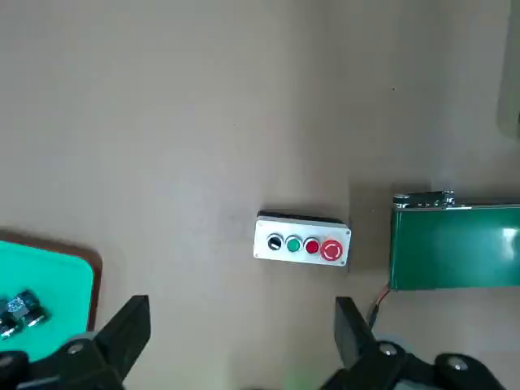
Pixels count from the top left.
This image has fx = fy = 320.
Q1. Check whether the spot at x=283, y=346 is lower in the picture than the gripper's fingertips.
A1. Yes.

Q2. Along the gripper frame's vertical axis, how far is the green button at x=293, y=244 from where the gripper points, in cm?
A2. The up/down offset of the green button at x=293, y=244 from the tool axis, in the gripper's own frame, is 7.8 centimetres down.

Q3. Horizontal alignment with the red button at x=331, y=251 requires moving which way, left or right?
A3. For alignment with the red button at x=331, y=251, the direction of travel is right.

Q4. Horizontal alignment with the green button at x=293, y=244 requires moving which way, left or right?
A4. For alignment with the green button at x=293, y=244, the direction of travel is right.

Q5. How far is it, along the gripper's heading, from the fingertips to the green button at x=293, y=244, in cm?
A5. Counting only the direction the gripper points, the green button at x=293, y=244 is ahead of the jaw tips by 39.3 centimetres.

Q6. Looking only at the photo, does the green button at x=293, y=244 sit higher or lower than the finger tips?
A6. The green button at x=293, y=244 is higher in the photo.

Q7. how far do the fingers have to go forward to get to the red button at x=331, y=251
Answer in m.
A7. Counting only the direction the gripper points, the red button at x=331, y=251 is ahead of the jaw tips by 0.387 metres.

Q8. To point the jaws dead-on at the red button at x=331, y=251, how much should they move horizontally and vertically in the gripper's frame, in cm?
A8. To center the red button at x=331, y=251 on the tool axis, the gripper moves 12.3 centimetres right and 8.9 centimetres down.

